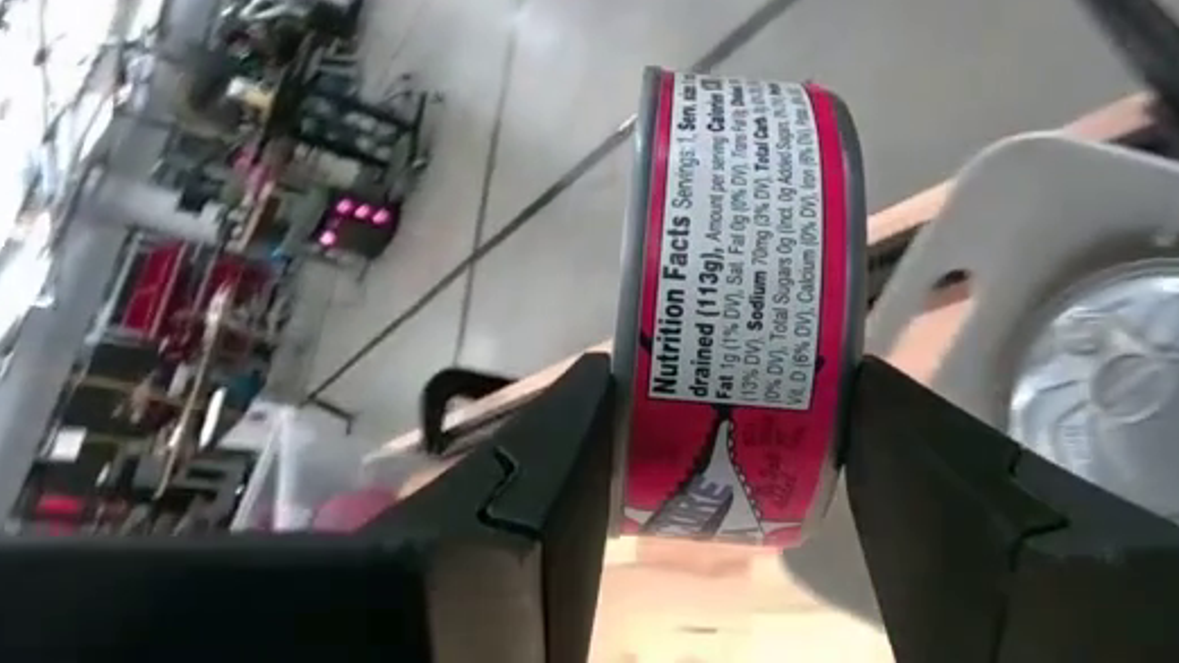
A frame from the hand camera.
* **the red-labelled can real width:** 3.3 centimeters
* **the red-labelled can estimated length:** 6.8 centimeters
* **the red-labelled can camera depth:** 9.8 centimeters
